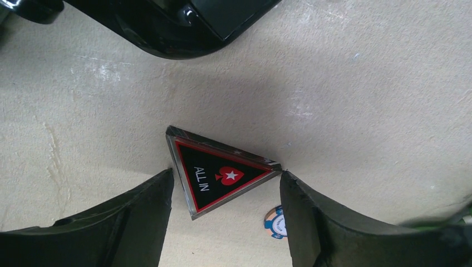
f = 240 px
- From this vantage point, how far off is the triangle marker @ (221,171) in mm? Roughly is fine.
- The z-distance from the camera to the triangle marker @ (221,171) is 140 mm.
